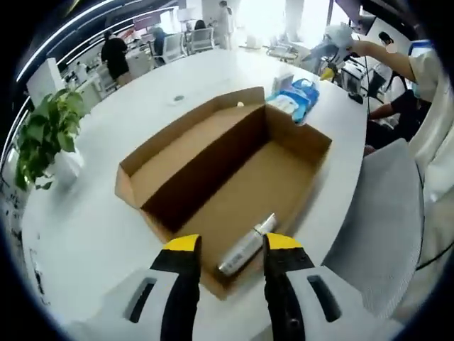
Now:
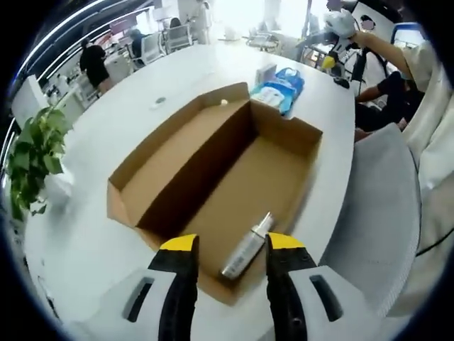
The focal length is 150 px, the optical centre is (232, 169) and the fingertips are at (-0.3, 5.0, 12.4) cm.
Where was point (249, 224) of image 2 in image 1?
[252, 223]
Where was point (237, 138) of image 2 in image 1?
[249, 140]
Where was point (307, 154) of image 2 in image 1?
[315, 160]
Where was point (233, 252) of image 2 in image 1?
[232, 249]
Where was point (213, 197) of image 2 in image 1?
[220, 194]
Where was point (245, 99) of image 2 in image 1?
[260, 104]
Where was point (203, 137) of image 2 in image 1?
[216, 134]
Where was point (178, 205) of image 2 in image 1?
[184, 196]
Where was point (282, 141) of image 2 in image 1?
[293, 147]
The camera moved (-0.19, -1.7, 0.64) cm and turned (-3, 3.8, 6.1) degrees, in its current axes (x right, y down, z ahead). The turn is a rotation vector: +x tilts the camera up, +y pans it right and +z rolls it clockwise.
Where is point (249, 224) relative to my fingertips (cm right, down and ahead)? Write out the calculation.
Same point in image 1: (252, 223)
Lens distortion: small
Without the rotation = (252, 223) rotated by (3, -3.8, -6.1) degrees = (247, 212)
Parallax in y = 212 - 224 = -12 px
Pixels from centre = 212 - 169 = 43 px
Depth = (focal length · move down - pixels from centre · move ahead) / parallax = (150 · (-1.7) - 43 · 0.64) / (-12) = (-255 - 27.52) / (-12) = -282.52 / (-12) = 23.5 cm
Right of the camera ≈ 2.8 cm
Down from the camera ≈ 9.1 cm
From the fingertips = (right, down, depth) - fingertips = (2.8, 9.1, 23.5) - (-0.3, 5.0, 12.4) = (3.1, 4.1, 11.1) cm
Between the fingers? no
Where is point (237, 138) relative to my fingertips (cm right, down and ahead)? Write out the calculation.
Same point in image 1: (249, 140)
Lens distortion: small
Without the rotation = (249, 140) rotated by (3, -3.8, -6.1) degrees = (236, 131)
Parallax in y = 131 - 138 = -7 px, too small to triangulate
Estimated depth ≈ 28.9 cm
Right of the camera = (x - centre x) · depth / focal length = (237 - 232) · 28.9 / 150 = 1.0 cm
Down from the camera = (y - centre y) · depth / focal length = (138 - 169) · 28.9 / 150 = -6.0 cm
From the fingertips = (right, down, depth) - fingertips = (1.0, -6.0, 28.9) - (-0.3, 5.0, 12.4) = (1.3, -11.0, 16.5) cm
Between the fingers? no
